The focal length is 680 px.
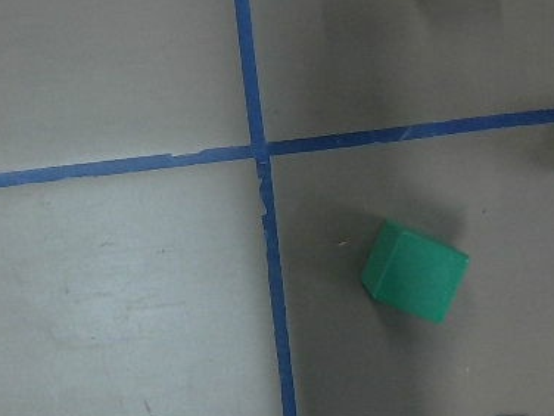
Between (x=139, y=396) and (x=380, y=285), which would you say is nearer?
(x=380, y=285)

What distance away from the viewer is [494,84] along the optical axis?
1.598 feet

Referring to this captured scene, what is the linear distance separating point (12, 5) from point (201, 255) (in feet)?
0.713

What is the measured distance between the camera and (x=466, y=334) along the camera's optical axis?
51.4 centimetres

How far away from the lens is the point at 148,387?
19.78 inches

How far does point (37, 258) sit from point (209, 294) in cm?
12.7

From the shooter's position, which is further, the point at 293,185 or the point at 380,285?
the point at 293,185

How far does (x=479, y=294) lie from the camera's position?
51.0 cm

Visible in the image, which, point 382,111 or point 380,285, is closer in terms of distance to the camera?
point 380,285

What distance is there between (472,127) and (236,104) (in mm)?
166

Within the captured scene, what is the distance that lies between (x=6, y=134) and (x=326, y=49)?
231 millimetres

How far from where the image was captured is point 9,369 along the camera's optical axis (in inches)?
19.38

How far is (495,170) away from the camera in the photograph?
1.630 ft

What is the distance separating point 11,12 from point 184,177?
0.164 m

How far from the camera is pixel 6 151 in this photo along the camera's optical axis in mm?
467

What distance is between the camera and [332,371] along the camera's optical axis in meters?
0.511

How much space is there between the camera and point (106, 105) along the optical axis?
0.468 m

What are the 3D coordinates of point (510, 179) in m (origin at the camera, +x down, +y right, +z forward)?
(-0.021, 0.165, 0.499)

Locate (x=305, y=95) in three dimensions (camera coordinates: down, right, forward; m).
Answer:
(-0.079, 0.020, 0.478)

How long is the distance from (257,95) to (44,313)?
0.220m

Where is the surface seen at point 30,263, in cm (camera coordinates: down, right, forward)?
(4.0, -17.7, 48.1)
